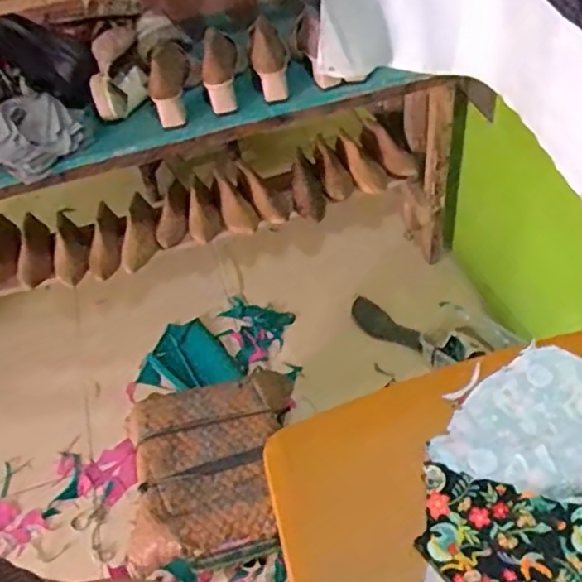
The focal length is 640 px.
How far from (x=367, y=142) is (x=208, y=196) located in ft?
1.382

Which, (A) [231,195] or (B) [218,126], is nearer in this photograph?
(B) [218,126]

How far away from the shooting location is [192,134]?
1.226 meters

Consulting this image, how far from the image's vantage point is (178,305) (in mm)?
1710

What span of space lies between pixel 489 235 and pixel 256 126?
0.594m

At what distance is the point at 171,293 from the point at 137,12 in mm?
689

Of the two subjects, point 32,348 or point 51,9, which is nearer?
point 51,9

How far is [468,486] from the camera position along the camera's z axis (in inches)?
23.49

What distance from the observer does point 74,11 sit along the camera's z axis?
123.4 centimetres

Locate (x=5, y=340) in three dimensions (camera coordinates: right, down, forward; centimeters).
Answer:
(-74.4, 13.1, 173.1)

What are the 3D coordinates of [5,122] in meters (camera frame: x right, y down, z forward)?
(-0.506, -0.299, 1.190)

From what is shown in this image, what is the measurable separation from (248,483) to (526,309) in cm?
75.5

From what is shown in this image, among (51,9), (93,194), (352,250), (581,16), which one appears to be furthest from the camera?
(93,194)

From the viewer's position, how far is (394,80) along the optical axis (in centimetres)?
121.7

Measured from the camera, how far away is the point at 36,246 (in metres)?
1.580

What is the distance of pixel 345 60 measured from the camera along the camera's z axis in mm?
1205

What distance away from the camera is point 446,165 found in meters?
1.468

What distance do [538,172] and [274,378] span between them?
68.4 cm

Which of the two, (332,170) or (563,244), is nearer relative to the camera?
(563,244)

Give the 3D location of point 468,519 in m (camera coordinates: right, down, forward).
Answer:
(0.167, 0.215, 0.589)

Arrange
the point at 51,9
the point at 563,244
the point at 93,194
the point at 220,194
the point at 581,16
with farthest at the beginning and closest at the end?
the point at 93,194
the point at 220,194
the point at 563,244
the point at 51,9
the point at 581,16

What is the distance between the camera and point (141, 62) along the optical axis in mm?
1225

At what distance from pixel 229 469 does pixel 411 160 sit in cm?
87.8
